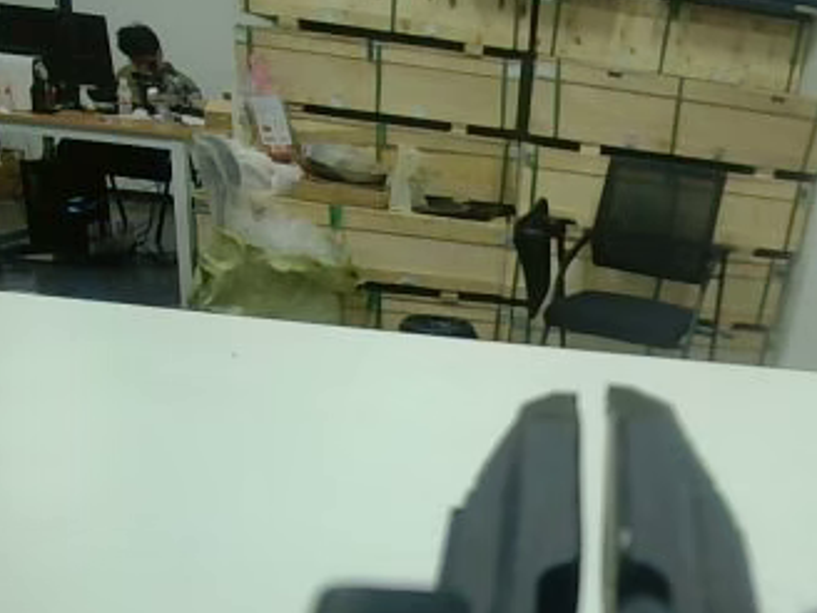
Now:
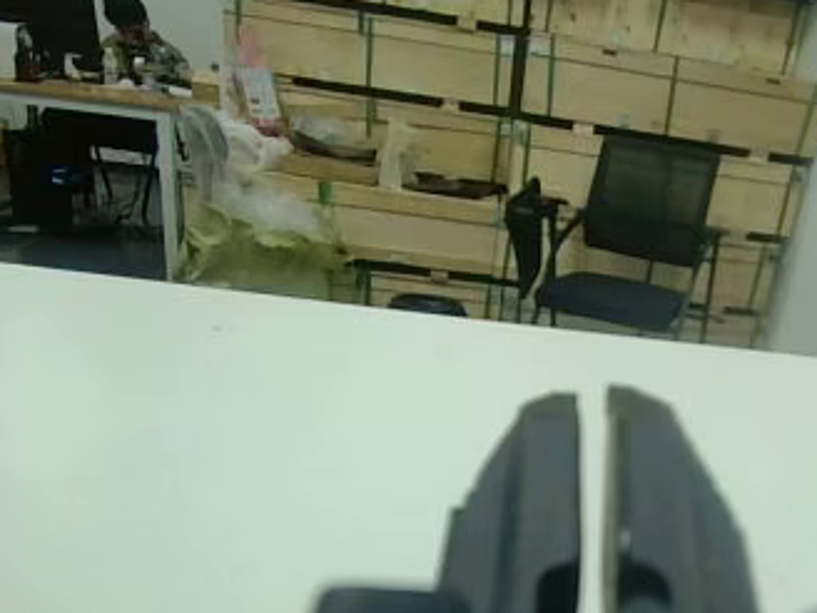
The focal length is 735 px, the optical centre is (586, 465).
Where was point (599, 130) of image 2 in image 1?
[605, 151]
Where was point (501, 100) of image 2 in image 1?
[509, 123]
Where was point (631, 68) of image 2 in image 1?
[636, 89]
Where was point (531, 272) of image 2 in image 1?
[540, 292]
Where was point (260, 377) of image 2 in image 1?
[268, 399]
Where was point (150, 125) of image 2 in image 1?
[164, 154]
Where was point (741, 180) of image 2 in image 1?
[747, 197]
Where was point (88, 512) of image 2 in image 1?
[95, 535]
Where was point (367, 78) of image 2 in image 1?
[377, 104]
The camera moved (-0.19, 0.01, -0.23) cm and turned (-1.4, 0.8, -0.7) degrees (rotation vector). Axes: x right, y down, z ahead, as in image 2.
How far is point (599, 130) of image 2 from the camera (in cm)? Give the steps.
In image 1: (605, 151)
Lens distortion: small
With the camera's turn undone = (605, 151) rotated by (1.4, -0.8, 0.7) degrees = (599, 130)
Shift in x = 599 - 599 = 0 px, too small to triangulate
Estimated depth ≈ 268.8 cm
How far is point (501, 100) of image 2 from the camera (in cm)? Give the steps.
In image 1: (509, 123)
Lens distortion: small
With the camera's turn undone = (509, 123) rotated by (1.4, -0.8, 0.7) degrees = (502, 99)
Shift in x = 502 - 501 = 1 px, too small to triangulate
Estimated depth ≈ 273.5 cm
